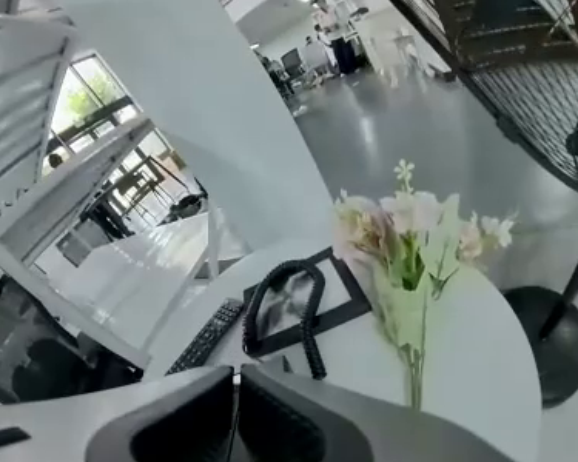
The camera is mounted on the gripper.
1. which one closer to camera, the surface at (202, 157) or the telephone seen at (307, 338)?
telephone seen at (307, 338)
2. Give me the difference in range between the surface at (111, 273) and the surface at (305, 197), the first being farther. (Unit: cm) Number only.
31.6
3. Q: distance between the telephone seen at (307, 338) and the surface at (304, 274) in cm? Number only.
10.5
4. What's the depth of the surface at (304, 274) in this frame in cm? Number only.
32.3
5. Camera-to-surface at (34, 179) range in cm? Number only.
103.7
